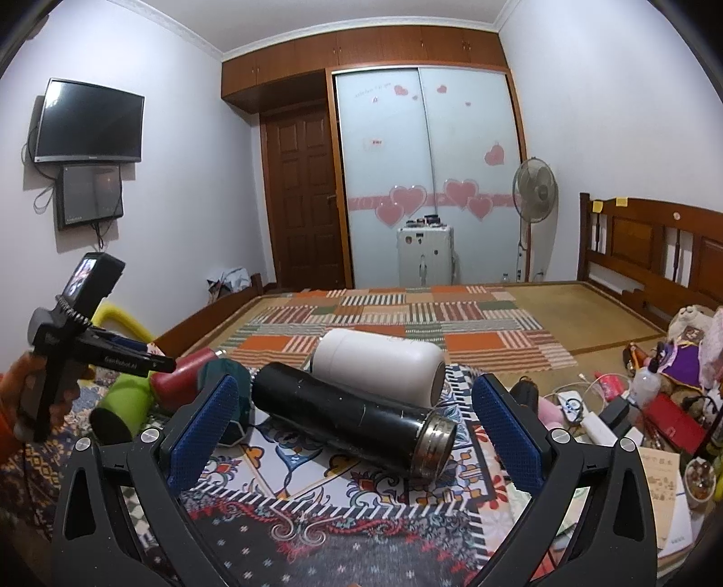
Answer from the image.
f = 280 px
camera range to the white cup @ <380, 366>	10.4 in.
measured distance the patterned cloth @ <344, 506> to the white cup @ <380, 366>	5.4 in.
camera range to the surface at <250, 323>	44.7 in.
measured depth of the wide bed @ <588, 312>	34.2 in.
